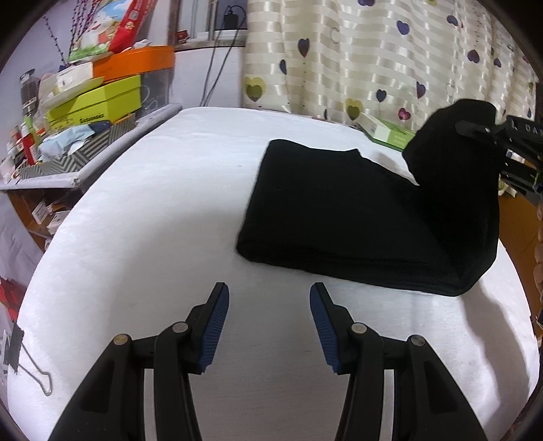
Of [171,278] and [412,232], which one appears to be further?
[412,232]

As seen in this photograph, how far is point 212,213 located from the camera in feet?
0.607

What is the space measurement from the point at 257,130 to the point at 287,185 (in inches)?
7.69

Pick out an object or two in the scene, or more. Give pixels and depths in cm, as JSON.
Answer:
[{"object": "black pants", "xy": [339, 210], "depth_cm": 19.7}, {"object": "white desk", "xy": [152, 203], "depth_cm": 18.6}]

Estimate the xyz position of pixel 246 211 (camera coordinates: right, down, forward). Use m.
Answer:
(-0.019, -0.018, 0.179)

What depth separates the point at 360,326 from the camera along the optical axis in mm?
75

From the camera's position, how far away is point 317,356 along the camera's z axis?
0.111 m

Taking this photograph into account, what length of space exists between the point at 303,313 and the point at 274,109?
539mm

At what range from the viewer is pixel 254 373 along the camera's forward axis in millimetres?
101

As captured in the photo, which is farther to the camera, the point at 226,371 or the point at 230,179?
the point at 230,179

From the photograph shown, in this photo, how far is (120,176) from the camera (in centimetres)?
21.3

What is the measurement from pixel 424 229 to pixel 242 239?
0.675 feet

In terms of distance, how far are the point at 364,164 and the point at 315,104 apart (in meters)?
0.337

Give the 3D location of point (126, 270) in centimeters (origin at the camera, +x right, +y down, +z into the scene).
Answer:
(-11.0, 2.9, 13.2)

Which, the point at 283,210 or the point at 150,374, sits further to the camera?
the point at 283,210

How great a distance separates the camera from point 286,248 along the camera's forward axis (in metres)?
0.154

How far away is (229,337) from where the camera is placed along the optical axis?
114 mm
